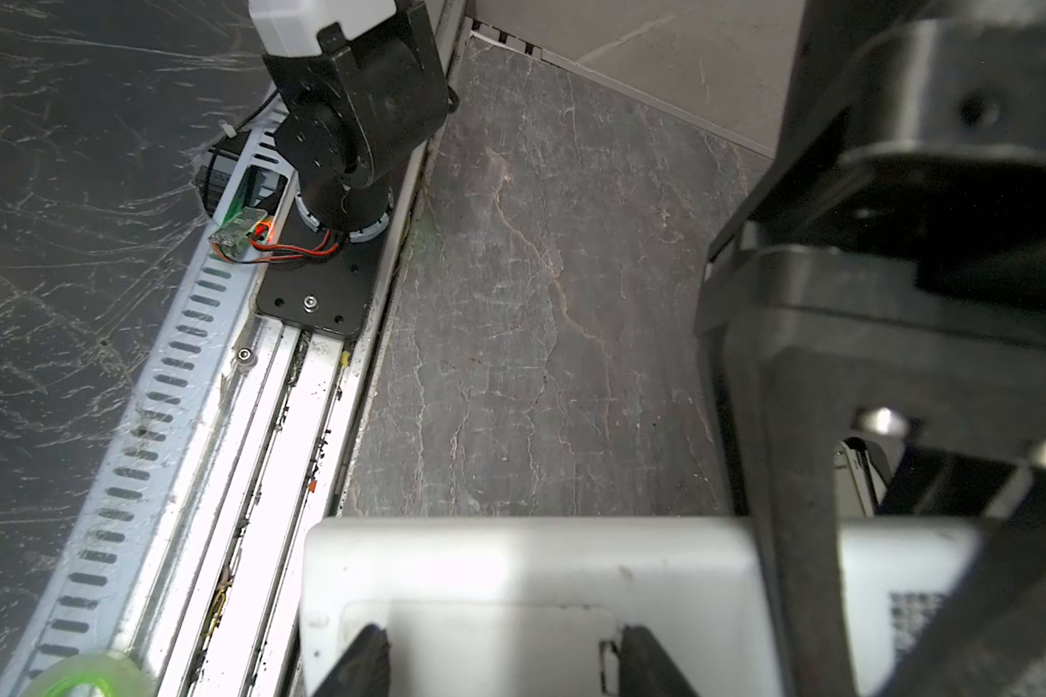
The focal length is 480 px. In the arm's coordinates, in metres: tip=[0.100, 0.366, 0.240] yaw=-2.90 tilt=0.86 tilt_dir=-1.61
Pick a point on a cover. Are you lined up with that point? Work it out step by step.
Cover: at (501, 678)
Where the gripper would land if it went straight down: (491, 643)
Error right in the picture ≈ 0.003 m
Error up in the picture ≈ -0.007 m
Picture right, in the arm's axes = (cos(yaw), sin(yaw)) = (cos(-2.90), sin(-2.90)) = (-0.971, -0.239)
Picture up, in the arm's axes = (-sin(yaw), cos(yaw)) = (0.239, -0.971)
Move = error right × picture right + error up × picture up = 0.003 × (-0.971, -0.239) + (-0.007) × (0.239, -0.971) = (-0.005, 0.006) m
Target = tip + move = (0.100, 0.366) + (-0.005, 0.006) = (0.095, 0.372) m
Distance to move = √((-0.005)² + 0.006²) = 0.008 m
Lined up (within 0.02 m)? 0.008 < 0.02, so yes
